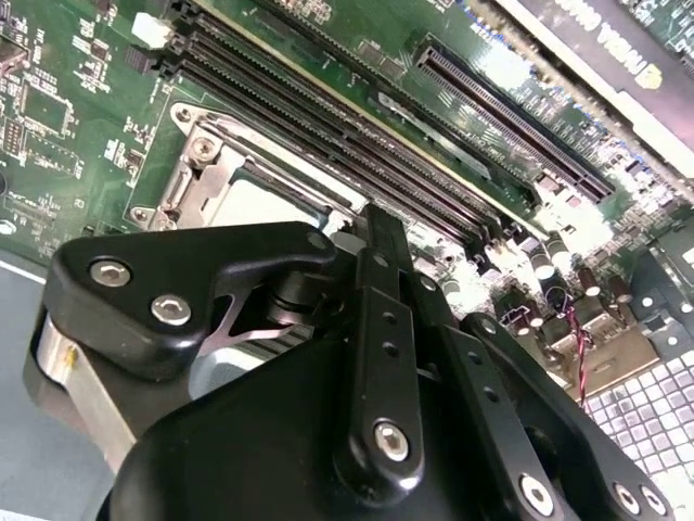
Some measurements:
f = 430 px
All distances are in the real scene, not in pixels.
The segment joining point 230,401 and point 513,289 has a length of 170 mm.
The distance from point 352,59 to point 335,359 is 102 mm.
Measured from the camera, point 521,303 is 199 mm away.
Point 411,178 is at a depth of 168 mm.
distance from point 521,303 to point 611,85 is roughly 136 mm
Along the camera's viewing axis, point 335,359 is 82 mm out.
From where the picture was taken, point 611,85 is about 77 mm away.
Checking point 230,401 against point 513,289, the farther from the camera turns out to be point 513,289.
